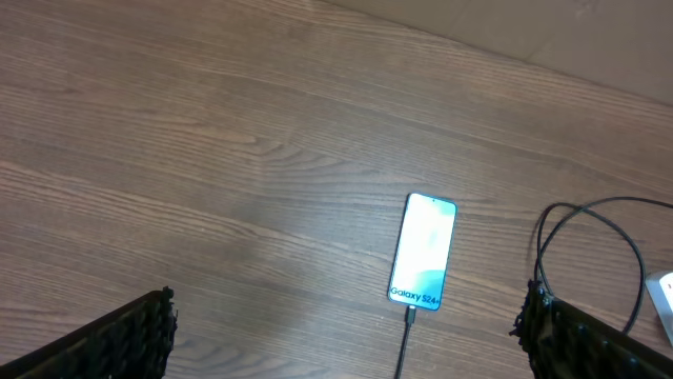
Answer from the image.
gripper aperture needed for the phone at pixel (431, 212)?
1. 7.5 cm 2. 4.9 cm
1

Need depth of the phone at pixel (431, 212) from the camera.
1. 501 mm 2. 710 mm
1

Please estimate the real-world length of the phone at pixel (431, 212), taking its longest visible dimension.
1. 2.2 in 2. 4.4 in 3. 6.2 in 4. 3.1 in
3

